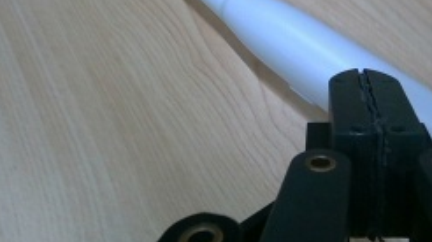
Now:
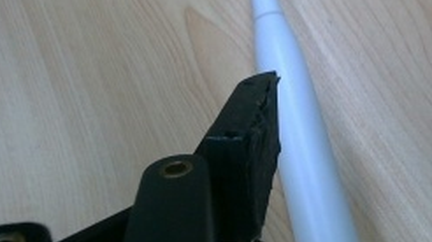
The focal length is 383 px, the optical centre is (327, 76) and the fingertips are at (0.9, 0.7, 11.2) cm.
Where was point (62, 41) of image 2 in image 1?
[42, 44]
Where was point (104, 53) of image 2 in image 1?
[91, 48]
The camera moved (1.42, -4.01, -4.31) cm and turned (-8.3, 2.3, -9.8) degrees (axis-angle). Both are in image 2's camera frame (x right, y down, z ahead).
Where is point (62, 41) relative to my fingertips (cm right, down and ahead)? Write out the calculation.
In image 1: (42, 44)
Lens distortion: small
Corrected for the turn = (42, 44) rotated by (8.3, -2.3, 9.8) degrees = (23, -68)
Shift in y = -68 - 41 = -109 px
Pixels from centre = -68 - 76 = -144 px
Depth = (focal length * move down - pixels from centre * move ahead) / shift = (383 * (-4.01) - (-144) * (-4.31)) / (-109) = (-1535.83 - 620.64) / (-109) = -2156.47 / (-109) = 19.8 cm
Right of the camera: about -13.9 cm
Down from the camera: about -1.9 cm
Offset = (right, down, depth) - fingertips = (-13.9, -1.9, 19.8) - (0.9, 0.7, 11.2) = (-14.8, -2.6, 8.6) cm
Between the fingers? no
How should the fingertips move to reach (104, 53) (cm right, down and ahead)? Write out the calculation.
In image 1: (91, 48)
Lens distortion: small
Corrected for the turn = (91, 48) rotated by (8.3, -2.3, 9.8) degrees = (75, -54)
Shift in y = -54 - 53 = -107 px
Pixels from centre = -54 - 76 = -130 px
Depth = (focal length * move down - pixels from centre * move ahead) / shift = (383 * (-4.01) - (-130) * (-4.31)) / (-107) = (-1535.83 - 560.3) / (-107) = -2096.13 / (-107) = 19.6 cm
Right of the camera = (x - centre x) * depth / focal length = (104 - 327) * 19.6 / 383 = -11.4 cm
Down from the camera = (y - centre y) * depth / focal length = (53 - 76) * 19.6 / 383 = -1.2 cm
Offset = (right, down, depth) - fingertips = (-11.4, -1.2, 19.6) - (0.9, 0.7, 11.2) = (-12.3, -1.9, 8.4) cm
Between the fingers? no
